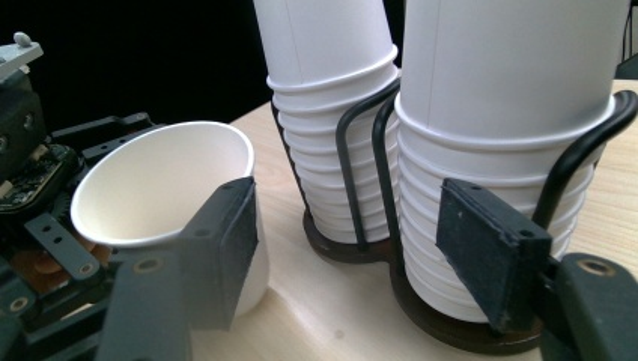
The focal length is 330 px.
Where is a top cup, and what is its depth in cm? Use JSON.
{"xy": [327, 39], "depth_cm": 17.4}
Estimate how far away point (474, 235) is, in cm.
8.2
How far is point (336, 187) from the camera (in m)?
0.23
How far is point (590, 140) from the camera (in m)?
0.11
